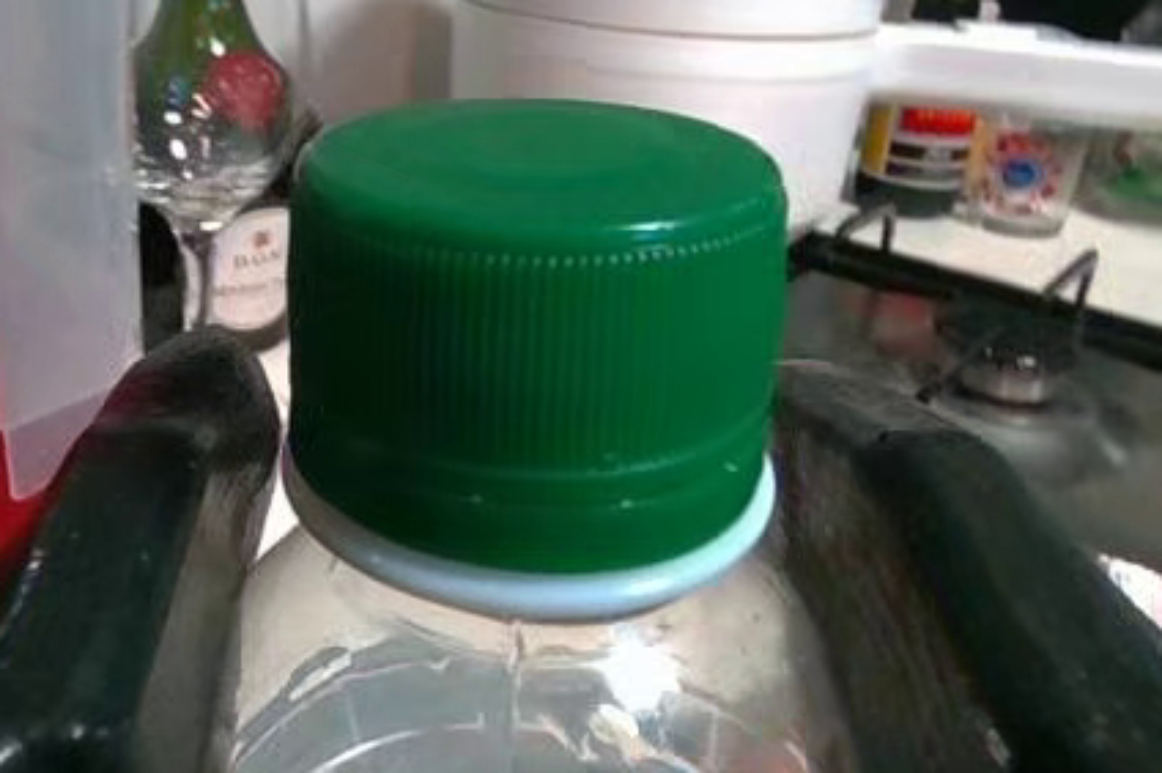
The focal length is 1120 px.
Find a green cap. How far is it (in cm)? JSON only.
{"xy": [533, 327], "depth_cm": 6.0}
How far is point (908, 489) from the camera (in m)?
0.069
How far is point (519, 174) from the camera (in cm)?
6.8
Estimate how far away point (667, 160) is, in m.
0.071
